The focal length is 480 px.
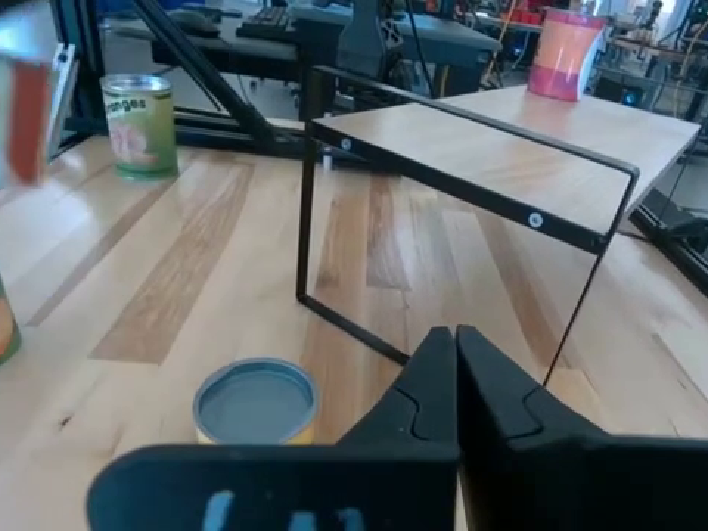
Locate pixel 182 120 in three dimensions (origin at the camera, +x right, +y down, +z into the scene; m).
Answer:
(-0.239, -0.204, 0.697)

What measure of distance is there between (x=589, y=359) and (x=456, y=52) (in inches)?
35.24

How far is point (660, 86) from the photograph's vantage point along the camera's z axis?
137.37 inches

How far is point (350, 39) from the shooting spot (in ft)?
1.905

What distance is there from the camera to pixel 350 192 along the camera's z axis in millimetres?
593

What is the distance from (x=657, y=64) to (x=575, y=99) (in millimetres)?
3825

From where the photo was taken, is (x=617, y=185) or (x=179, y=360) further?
(x=179, y=360)

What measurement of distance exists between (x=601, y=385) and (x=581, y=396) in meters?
0.023

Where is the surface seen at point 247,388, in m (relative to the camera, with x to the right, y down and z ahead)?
(-0.060, 0.070, 0.278)

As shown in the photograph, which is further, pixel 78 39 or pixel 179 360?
pixel 78 39

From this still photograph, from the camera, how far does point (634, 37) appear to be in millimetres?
3440

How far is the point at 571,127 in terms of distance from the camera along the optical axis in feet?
1.315

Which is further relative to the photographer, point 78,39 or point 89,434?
point 78,39

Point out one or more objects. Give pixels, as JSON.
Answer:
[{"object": "dark-edged end panel", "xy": [494, 220]}]

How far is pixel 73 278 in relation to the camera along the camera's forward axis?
1.297ft

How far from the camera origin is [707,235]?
0.550 metres

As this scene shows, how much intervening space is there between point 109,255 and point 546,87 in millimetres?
465

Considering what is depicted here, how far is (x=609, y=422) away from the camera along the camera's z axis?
0.310m
